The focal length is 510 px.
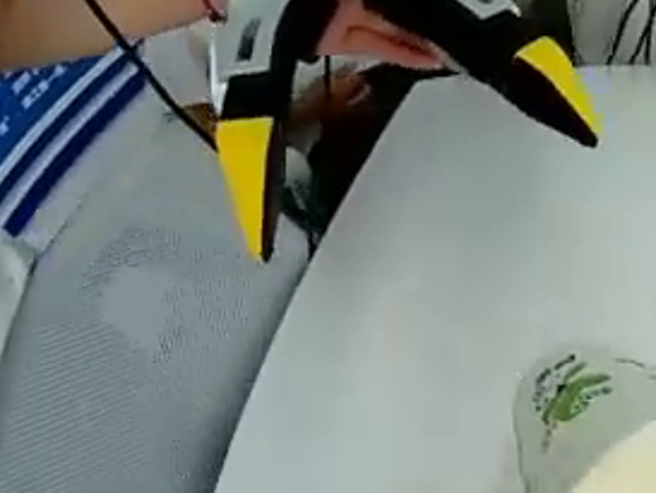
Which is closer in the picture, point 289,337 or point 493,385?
point 493,385

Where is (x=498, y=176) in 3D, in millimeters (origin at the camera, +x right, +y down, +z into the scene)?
(133, -57, 384)

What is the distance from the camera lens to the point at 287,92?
0.645ft

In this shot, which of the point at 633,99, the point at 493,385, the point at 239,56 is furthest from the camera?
the point at 633,99

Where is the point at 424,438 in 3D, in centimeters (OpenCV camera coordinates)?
(4.9, 10.6, 26.3)

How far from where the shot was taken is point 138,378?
330 mm

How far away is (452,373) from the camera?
282 mm

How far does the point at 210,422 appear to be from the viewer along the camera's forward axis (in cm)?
35.4

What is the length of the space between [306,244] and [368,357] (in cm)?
13.8

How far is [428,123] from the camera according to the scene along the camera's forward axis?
485 millimetres

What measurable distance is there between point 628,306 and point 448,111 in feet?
0.968

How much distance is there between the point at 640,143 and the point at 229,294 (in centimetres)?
34.3

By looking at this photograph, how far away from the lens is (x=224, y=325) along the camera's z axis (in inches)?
14.79

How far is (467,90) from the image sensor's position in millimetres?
504

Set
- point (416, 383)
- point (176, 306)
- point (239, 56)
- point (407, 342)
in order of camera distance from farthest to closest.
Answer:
1. point (176, 306)
2. point (407, 342)
3. point (416, 383)
4. point (239, 56)

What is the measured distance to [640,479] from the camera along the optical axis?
8.7 cm

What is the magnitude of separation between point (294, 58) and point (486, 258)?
0.196 m

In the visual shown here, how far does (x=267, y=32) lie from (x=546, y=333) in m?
0.220

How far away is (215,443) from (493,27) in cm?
32.0

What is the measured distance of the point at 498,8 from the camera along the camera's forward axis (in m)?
0.191

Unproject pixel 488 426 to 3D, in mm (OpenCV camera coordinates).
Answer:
(83, 97, 249)

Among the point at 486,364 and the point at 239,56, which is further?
the point at 486,364
